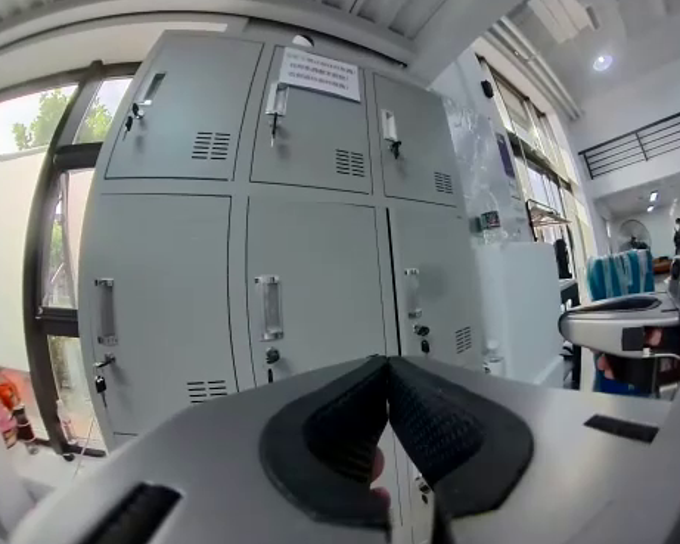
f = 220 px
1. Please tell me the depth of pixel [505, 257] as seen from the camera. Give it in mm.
493 mm
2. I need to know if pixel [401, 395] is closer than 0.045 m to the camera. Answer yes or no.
no
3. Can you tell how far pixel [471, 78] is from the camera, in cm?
146.3 cm
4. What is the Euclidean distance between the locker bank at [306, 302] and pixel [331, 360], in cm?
11.6 cm
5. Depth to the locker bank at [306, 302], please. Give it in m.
0.400 m
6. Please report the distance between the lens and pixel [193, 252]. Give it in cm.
34.5 cm
